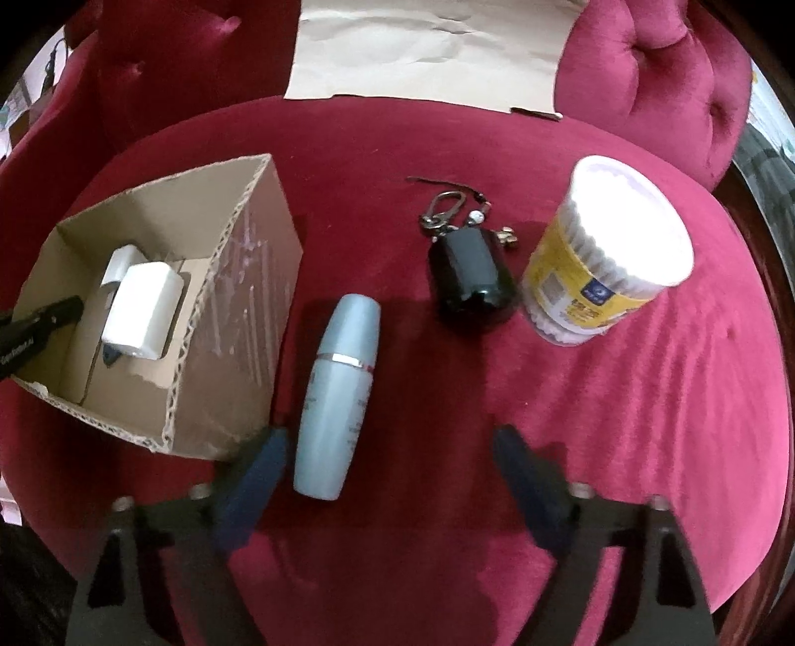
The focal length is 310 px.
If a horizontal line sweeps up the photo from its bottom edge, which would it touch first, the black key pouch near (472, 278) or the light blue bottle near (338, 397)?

The light blue bottle.

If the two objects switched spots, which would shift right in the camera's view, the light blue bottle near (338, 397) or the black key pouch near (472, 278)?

The light blue bottle.

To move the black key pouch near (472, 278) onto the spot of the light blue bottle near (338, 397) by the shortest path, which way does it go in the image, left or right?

Left.

